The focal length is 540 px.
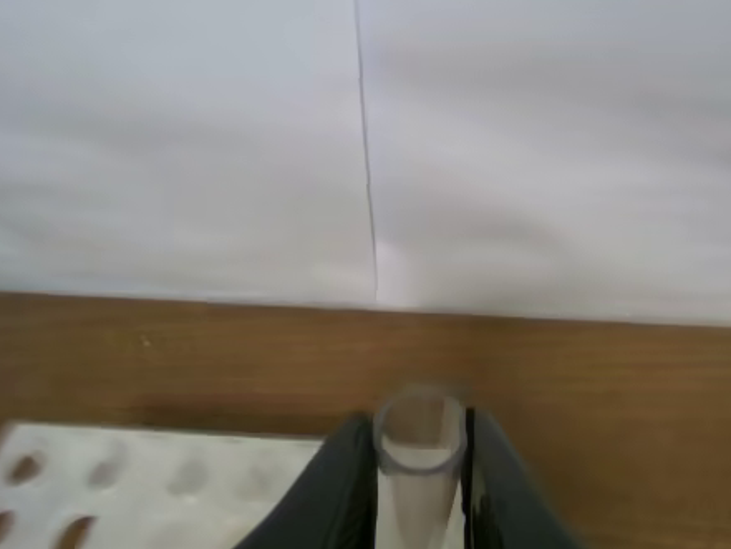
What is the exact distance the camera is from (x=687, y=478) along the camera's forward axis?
0.902ft

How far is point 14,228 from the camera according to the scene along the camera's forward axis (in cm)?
36.3

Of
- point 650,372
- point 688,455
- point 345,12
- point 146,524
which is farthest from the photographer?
point 650,372

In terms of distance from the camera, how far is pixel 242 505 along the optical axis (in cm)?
19.6

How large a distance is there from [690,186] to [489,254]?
0.115 m

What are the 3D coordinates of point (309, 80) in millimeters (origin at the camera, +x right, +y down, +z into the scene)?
(-26, -91, 259)

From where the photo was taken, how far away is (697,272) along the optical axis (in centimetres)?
31.1

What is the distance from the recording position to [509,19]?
0.225 m

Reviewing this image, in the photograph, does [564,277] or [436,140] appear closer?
[436,140]

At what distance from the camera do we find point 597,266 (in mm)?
318

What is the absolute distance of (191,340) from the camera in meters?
0.367

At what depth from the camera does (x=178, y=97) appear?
27.5 centimetres

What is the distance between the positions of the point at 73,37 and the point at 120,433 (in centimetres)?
17.9

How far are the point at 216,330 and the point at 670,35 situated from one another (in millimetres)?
308

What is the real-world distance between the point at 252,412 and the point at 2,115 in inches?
8.07

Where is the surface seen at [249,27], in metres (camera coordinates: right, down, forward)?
(-0.050, -0.109, 0.244)

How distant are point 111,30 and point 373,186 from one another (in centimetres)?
14.0

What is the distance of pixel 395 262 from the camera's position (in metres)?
0.337

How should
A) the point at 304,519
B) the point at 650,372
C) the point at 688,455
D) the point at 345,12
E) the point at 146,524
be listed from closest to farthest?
the point at 304,519 < the point at 146,524 < the point at 345,12 < the point at 688,455 < the point at 650,372

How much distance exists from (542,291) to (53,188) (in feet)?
0.981

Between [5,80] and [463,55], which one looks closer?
[463,55]

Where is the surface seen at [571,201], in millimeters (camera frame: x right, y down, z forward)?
(113, -40, 288)

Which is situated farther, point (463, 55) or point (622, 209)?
point (622, 209)
